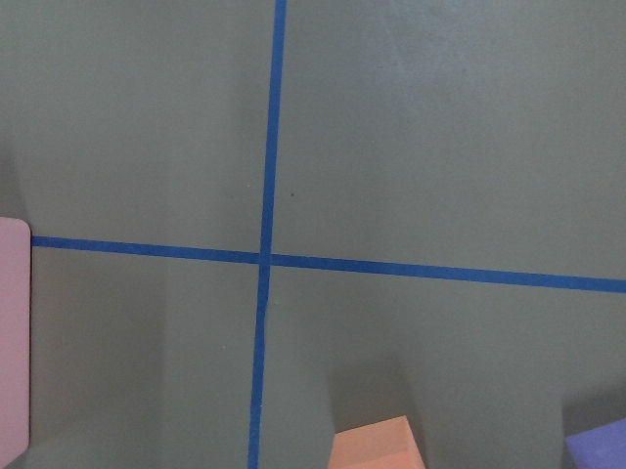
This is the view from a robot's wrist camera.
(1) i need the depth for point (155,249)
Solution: I'd estimate 0.404 m.
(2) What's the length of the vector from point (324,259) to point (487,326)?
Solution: 0.143 m
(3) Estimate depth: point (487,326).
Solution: The camera is 0.364 m from point (487,326).
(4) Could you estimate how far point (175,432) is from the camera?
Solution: About 0.404 m.
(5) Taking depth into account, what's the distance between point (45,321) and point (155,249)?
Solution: Close to 0.130 m.
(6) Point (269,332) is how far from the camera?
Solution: About 0.391 m from the camera.
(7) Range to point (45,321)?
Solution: Estimated at 0.421 m.
